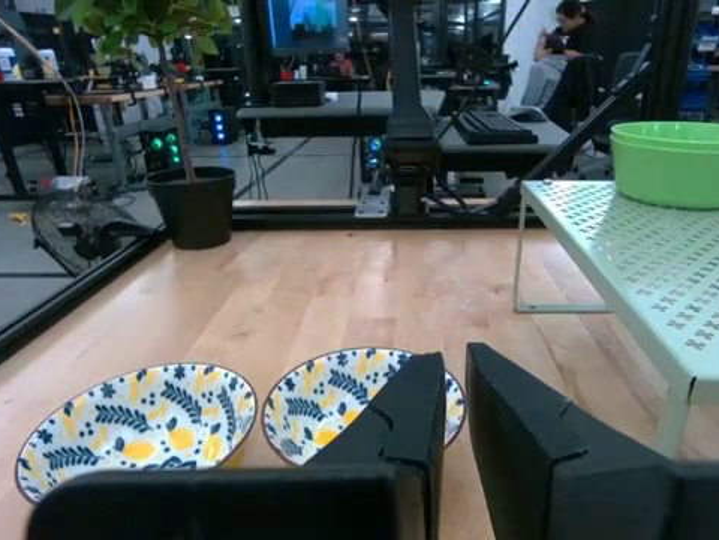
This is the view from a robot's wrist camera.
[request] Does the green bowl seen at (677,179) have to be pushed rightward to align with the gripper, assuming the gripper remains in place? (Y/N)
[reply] N
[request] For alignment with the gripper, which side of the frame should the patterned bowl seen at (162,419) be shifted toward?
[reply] right
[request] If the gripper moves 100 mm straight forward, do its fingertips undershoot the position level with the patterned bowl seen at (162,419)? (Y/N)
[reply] Y
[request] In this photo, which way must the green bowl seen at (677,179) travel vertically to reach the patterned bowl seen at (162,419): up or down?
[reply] down
